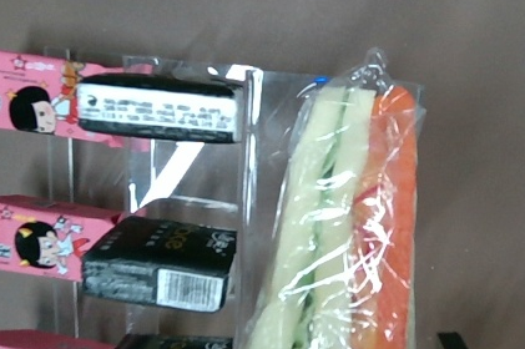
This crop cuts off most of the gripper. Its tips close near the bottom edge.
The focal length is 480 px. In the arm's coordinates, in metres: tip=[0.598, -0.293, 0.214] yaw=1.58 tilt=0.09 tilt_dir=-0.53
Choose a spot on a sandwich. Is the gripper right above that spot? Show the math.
Sandwich: at (334, 298)
Going straight down, the gripper lands at: (302, 338)
Gap right in the picture ≈ 0.011 m
Gap up in the picture ≈ 0.014 m
Picture right, in the arm's axes = (cos(yaw), sin(yaw)) = (cos(1.58), sin(1.58)) = (-0.009, 1.000)
Picture up, in the arm's axes = (-sin(yaw), cos(yaw)) = (-1.000, -0.009)
Move = gap right × picture right + gap up × picture up = 0.011 × (-0.009, 1.000) + 0.014 × (-1.000, -0.009) = (-0.014, 0.011) m
New position = tip + move = (0.598, -0.293) + (-0.014, 0.011) = (0.584, -0.282) m
Distance to move = √((-0.014)² + 0.011²) = 0.018 m
Lined up (within 0.02 m)? 0.018 < 0.02, so yes
